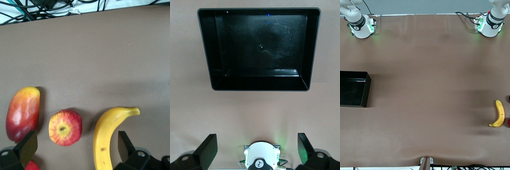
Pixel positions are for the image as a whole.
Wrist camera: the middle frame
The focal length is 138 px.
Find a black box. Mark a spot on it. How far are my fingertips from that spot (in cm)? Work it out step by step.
Where the fingertips would meet: pixel (257, 135), depth ≈ 16.4 cm
Black box: pixel (258, 86), depth ≈ 47.4 cm
Ahead = object depth - fingertip depth = 47.4 - 16.4 = 31.0 cm
Right of the fingertips ≈ -1.6 cm
Down from the fingertips ≈ -5.5 cm
Straight-line distance = √(ahead² + right² + down²) = √(31.0² + (-1.6)² + (-5.5)²) = 31.5 cm
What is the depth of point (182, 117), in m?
0.65
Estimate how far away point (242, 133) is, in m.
0.68
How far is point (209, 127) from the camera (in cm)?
67.2
